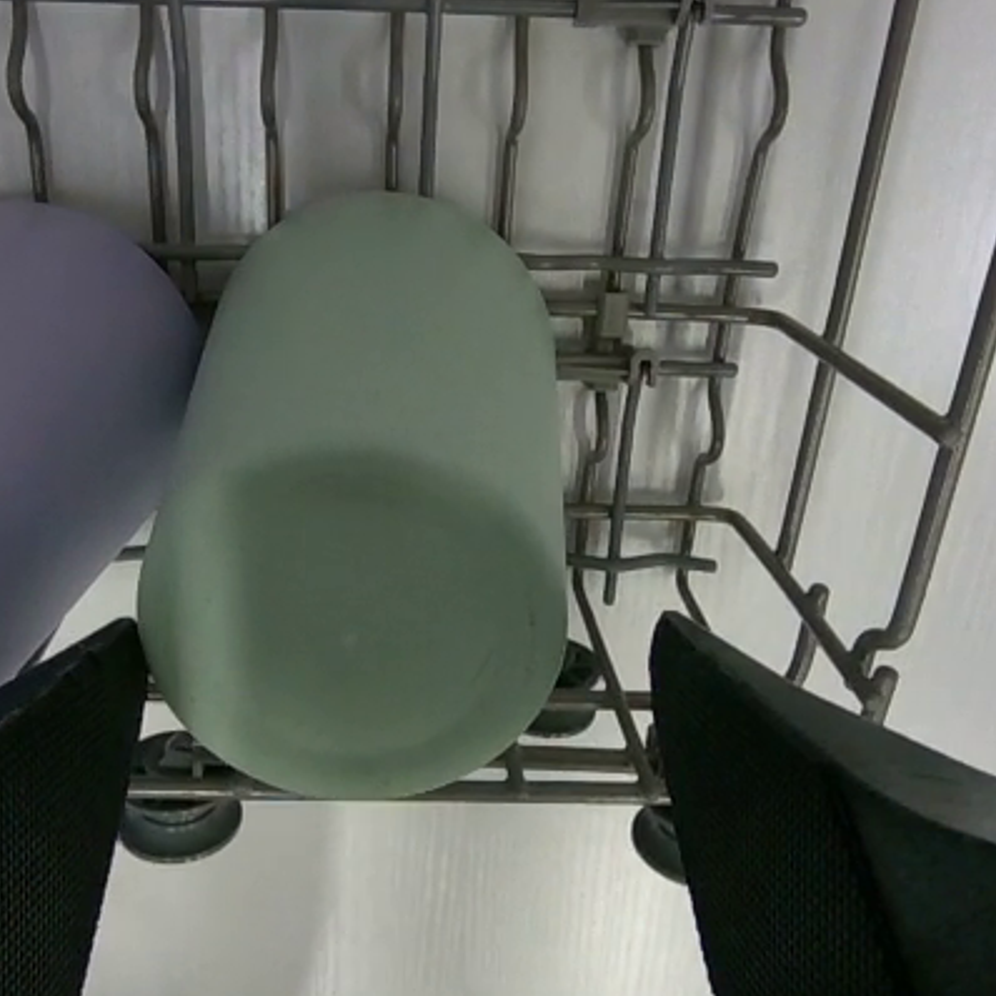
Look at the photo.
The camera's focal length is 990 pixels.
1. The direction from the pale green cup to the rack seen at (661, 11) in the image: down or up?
up
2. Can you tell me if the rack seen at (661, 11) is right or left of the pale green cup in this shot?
right
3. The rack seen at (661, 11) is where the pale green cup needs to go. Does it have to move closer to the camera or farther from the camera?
farther
